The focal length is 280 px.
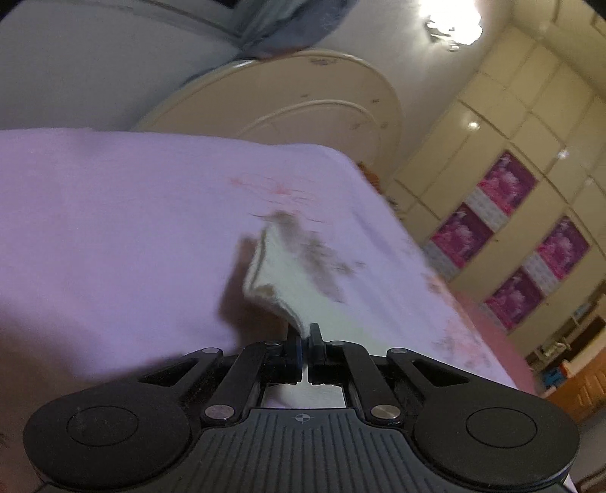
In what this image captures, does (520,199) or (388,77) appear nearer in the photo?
(388,77)

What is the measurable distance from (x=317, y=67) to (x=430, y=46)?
847 millimetres

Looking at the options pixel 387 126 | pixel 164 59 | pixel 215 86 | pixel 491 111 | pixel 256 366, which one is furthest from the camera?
pixel 491 111

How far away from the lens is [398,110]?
51.44 inches

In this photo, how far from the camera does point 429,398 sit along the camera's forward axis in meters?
0.064

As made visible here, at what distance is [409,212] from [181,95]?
192.7 cm

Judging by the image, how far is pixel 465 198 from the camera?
74.75 inches

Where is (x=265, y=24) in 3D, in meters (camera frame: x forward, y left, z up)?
(0.517, 0.103, 0.597)

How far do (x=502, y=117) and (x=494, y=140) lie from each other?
8.63 inches

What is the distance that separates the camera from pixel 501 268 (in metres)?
1.835

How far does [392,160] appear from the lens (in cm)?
177.4

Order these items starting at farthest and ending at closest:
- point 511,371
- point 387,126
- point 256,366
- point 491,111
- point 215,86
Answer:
point 491,111, point 387,126, point 511,371, point 215,86, point 256,366

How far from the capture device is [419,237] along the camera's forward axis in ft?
6.973

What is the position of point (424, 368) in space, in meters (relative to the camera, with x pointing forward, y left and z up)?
(0.085, -0.039, -0.035)

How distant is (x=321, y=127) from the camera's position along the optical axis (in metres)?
1.038

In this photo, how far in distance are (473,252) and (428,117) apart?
106.9 cm

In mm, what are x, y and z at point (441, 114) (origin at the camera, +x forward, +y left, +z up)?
(1845, -1067, 1186)

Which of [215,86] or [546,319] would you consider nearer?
[215,86]

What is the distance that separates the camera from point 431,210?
204.5 cm

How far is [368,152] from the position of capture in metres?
1.467

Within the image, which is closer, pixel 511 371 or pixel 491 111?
pixel 511 371

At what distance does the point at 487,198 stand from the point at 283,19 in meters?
1.931

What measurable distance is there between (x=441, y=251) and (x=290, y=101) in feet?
5.627
